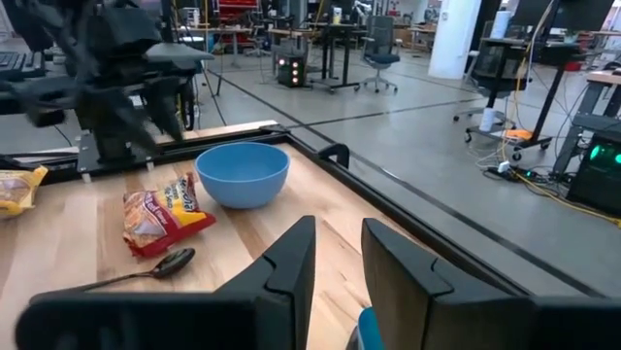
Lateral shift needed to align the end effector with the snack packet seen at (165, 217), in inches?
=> About 7.9 inches left.
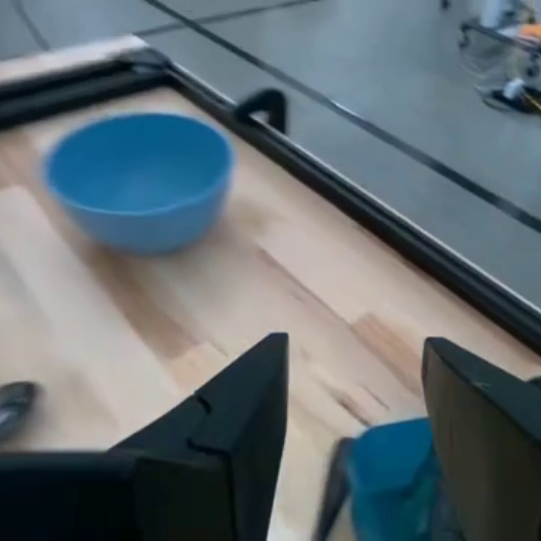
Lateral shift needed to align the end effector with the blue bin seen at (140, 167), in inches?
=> About 6.9 inches left.
